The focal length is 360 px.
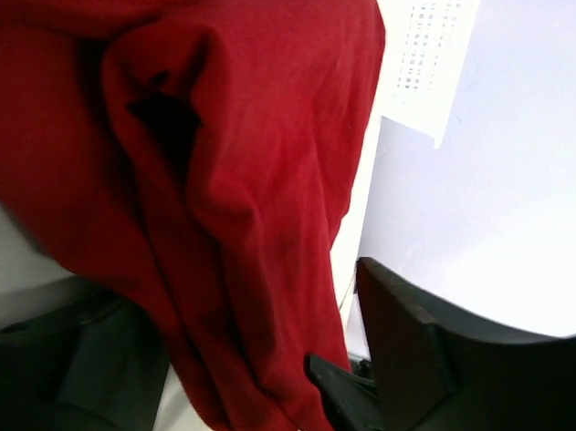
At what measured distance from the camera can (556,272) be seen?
2.410ft

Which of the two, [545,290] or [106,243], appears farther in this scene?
[545,290]

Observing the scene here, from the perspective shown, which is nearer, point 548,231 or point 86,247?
point 86,247

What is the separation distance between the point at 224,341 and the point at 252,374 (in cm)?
1.9

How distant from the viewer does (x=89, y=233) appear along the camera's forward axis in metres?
0.08

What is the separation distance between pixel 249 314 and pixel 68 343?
0.06m

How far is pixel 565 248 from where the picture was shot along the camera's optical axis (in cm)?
71.1

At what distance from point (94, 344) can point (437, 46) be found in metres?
0.48

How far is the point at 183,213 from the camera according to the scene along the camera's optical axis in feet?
0.31

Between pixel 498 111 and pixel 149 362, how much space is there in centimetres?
74.0

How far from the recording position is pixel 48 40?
0.07 metres

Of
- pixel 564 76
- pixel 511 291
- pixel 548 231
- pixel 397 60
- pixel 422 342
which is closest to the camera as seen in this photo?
pixel 422 342

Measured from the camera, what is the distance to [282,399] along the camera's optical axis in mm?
139

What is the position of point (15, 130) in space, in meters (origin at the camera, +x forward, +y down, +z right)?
(0.071, -0.017, -0.055)

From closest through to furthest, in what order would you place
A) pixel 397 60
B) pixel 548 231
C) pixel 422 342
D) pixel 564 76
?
pixel 422 342, pixel 397 60, pixel 564 76, pixel 548 231

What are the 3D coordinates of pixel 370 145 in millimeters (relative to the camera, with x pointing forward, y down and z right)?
(638, -125, 146)

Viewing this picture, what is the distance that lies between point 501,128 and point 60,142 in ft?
2.49

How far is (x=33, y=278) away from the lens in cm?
8.5

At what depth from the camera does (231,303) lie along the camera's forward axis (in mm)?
113

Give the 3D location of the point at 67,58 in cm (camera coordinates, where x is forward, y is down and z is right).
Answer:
(7.7, -3.4, -4.8)

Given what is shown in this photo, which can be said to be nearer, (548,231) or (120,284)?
(120,284)

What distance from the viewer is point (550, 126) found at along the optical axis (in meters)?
0.64

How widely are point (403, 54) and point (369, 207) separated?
1.374 feet
